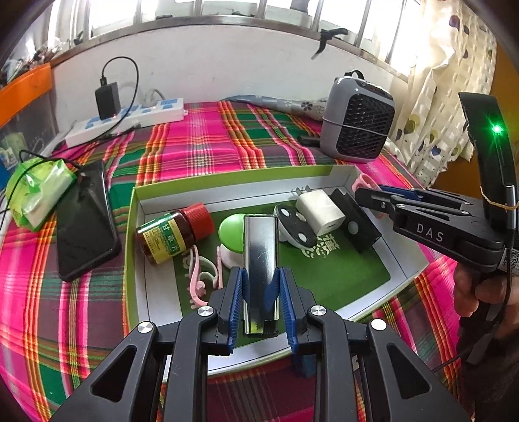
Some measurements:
Which side of the frame, left or right, holds the green-rimmed box at [350, 281]?
=> right
If the green-rimmed box at [350, 281] is the target, which direction of camera turn would correct the aim, right or left?
=> right
